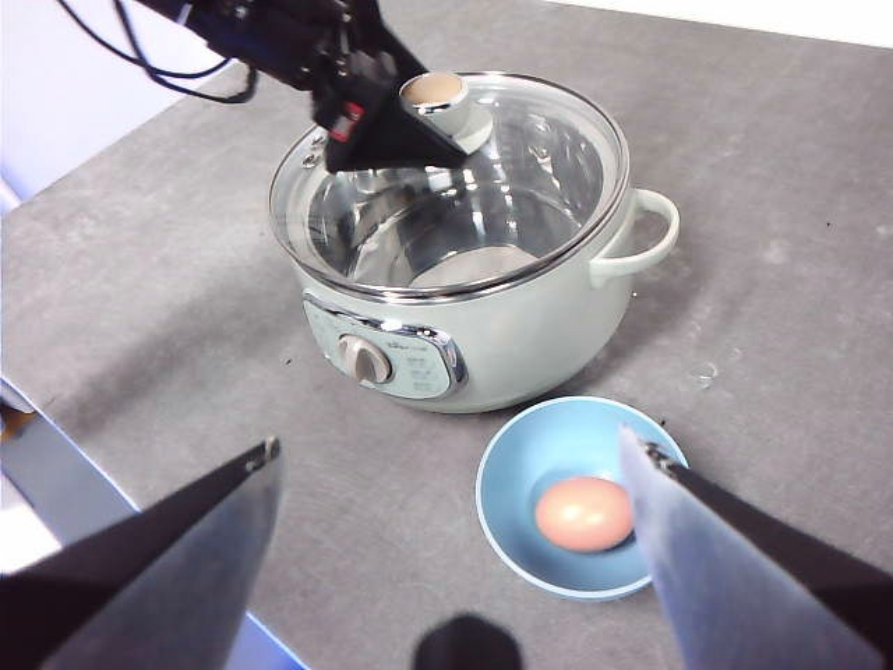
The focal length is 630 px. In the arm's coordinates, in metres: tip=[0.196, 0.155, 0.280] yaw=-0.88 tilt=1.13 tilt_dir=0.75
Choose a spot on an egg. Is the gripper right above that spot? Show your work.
Egg: at (583, 511)
Spot straight below the gripper: below the picture
Gap right in the picture ≈ 0.045 m
Gap up in the picture ≈ 0.100 m
Picture right, in the arm's axes = (cos(yaw), sin(yaw)) = (cos(-0.88), sin(-0.88)) = (0.637, -0.771)
Picture up, in the arm's axes = (-sin(yaw), cos(yaw)) = (0.771, 0.637)
Move = gap right × picture right + gap up × picture up = 0.045 × (0.637, -0.771) + 0.100 × (0.771, 0.637) = (0.106, 0.029) m
Target = tip + move = (0.196, 0.155) + (0.106, 0.029) = (0.302, 0.184) m
Length of the move = √(0.106² + 0.029²) = 0.110 m
Lined up (within 0.02 m)? 0.110 ≥ 0.02, so no
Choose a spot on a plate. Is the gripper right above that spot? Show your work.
Plate: at (508, 482)
Spot straight below the gripper: below the picture
Gap right in the picture ≈ 0.004 m
Gap up in the picture ≈ 0.125 m
Picture right, in the arm's axes = (cos(yaw), sin(yaw)) = (cos(-0.88), sin(-0.88)) = (0.637, -0.771)
Picture up, in the arm's axes = (-sin(yaw), cos(yaw)) = (0.771, 0.637)
Move = gap right × picture right + gap up × picture up = 0.004 × (0.637, -0.771) + 0.125 × (0.771, 0.637) = (0.099, 0.077) m
Target = tip + move = (0.196, 0.155) + (0.099, 0.077) = (0.295, 0.232) m
Length of the move = √(0.099² + 0.077²) = 0.125 m
Lined up (within 0.02 m)? 0.125 ≥ 0.02, so no
